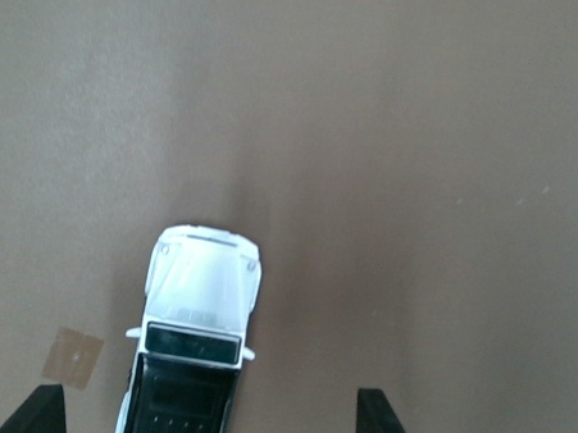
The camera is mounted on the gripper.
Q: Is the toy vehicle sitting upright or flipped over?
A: Upright, roof facing up
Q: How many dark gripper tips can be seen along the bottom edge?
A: There are two dark gripper tips.
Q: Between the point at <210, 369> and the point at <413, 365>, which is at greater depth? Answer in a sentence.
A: Between the point at <413, 365> and the point at <210, 369>, the one that lies farther from the camera is the point at <413, 365>.
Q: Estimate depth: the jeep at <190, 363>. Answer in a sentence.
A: The distance between the lens and the jeep at <190, 363> is 216 millimetres.
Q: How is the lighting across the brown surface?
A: Dim and uneven, with soft shadows
